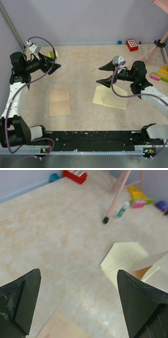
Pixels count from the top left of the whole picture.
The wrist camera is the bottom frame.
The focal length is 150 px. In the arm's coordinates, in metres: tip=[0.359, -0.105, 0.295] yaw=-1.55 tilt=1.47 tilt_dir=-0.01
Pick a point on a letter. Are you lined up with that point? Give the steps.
Letter: pixel (125, 255)
Going straight down, the gripper lands at: (53, 323)
Gap right in the image ≈ 0.243 m
Gap up in the image ≈ 0.237 m
Image right, in the arm's axes = (cos(yaw), sin(yaw)) = (cos(-1.55), sin(-1.55)) = (0.021, -1.000)
Image up, in the arm's axes = (-sin(yaw), cos(yaw)) = (1.000, 0.021)
Move = gap right · image right + gap up · image up = 0.243 · (0.021, -1.000) + 0.237 · (1.000, 0.021) = (0.242, -0.238) m
Goal = tip + move = (0.359, -0.105) + (0.242, -0.238) = (0.601, -0.343) m
Length of the move = √(0.242² + (-0.238)²) = 0.339 m
Lined up (within 0.02 m)? 0.339 ≥ 0.02, so no
